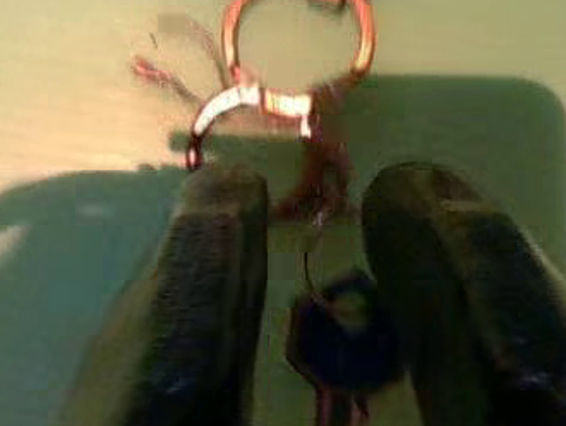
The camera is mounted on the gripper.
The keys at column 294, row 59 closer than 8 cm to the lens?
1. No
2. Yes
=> 1
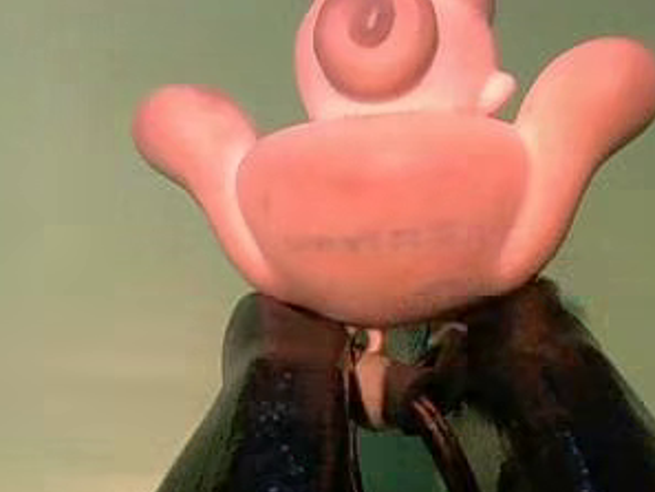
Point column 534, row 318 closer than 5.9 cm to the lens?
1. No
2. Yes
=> 1
